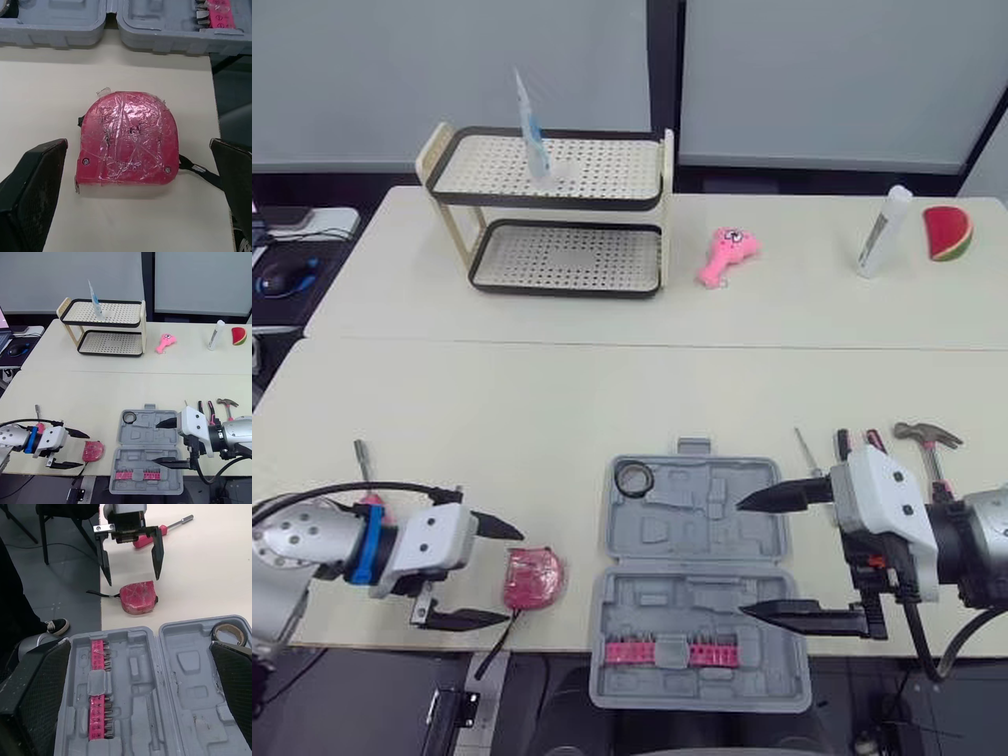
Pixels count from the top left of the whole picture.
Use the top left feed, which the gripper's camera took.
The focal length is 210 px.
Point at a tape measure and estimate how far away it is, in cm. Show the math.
Location: (128, 138)
Opposite edges: (81, 138), (177, 138)
Apparent span = 177 - 81 = 96 px
True span ≈ 5.6 cm
Distance from the camera = focal length · true span / apparent span = 210 · 5.6 / 96 = 12.2 cm
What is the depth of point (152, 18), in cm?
16.2
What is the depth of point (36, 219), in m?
0.065
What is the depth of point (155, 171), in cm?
11.6
